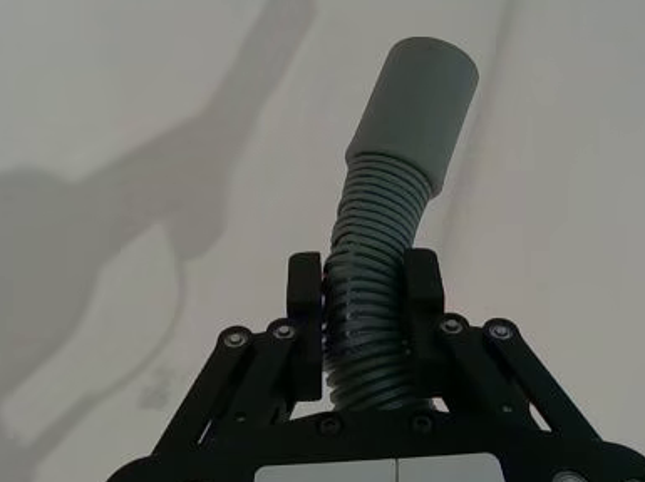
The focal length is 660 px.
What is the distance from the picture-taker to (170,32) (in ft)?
0.62

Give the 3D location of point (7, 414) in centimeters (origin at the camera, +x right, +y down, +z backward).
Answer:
(-8.8, 4.9, -18.9)

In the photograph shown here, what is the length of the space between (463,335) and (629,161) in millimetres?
264

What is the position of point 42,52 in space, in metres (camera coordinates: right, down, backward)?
(-0.071, -0.048, -0.164)

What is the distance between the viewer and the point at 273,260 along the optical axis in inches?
10.10

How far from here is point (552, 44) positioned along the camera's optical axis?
0.34m

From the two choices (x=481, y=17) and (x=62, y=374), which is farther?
(x=481, y=17)

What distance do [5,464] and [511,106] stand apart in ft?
0.90

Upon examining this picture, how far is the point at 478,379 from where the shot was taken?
0.13 m

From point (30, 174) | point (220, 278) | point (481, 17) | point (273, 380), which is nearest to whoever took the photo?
point (273, 380)

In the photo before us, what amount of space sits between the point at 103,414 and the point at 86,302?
0.137ft

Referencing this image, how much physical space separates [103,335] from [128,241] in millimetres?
30

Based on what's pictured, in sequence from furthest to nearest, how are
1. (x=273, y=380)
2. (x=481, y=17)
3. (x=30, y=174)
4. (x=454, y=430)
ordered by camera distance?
(x=481, y=17)
(x=30, y=174)
(x=273, y=380)
(x=454, y=430)

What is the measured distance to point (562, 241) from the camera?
35.1cm

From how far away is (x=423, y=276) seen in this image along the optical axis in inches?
6.25

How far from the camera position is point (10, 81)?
0.16 m

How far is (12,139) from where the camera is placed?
0.17 meters

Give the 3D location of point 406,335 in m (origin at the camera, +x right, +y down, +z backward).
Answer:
(0.020, 0.022, -0.156)

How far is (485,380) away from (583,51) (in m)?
0.28

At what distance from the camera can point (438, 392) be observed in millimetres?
147

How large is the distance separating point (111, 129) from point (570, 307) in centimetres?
26.6

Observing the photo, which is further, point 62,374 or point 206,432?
point 62,374
